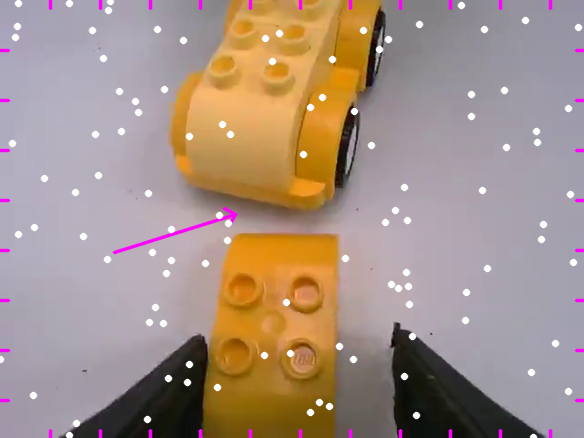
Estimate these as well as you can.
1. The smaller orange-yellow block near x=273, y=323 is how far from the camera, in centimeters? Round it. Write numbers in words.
Nine centimetres.
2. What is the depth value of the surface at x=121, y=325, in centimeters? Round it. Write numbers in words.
Twelve centimetres.
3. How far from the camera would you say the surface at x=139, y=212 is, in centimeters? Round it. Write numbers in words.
Thirteen centimetres.
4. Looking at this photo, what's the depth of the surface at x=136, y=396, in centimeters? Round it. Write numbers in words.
Six centimetres.
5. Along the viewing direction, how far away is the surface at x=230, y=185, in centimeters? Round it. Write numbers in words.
Eleven centimetres.
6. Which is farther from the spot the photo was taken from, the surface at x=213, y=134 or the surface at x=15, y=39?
The surface at x=15, y=39.
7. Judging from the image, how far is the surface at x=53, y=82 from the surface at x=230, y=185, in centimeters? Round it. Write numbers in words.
Thirteen centimetres.
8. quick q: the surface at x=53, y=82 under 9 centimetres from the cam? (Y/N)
N.
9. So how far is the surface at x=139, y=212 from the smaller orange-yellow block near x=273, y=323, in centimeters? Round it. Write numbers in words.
Eight centimetres.
